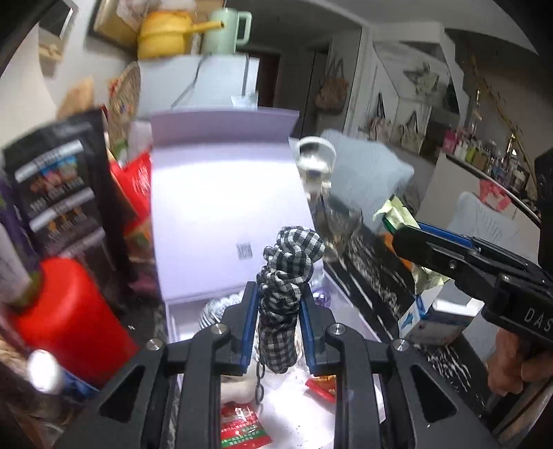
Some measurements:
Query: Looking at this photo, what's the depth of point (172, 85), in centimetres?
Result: 60.4 centimetres.
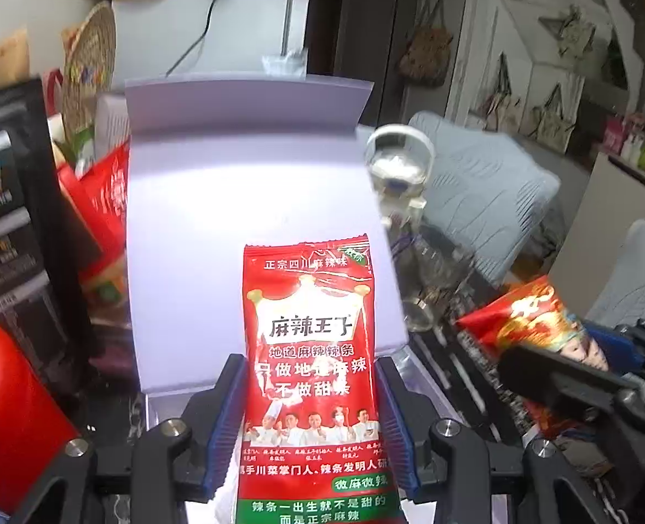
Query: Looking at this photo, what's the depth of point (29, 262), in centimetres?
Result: 16.4 centimetres.
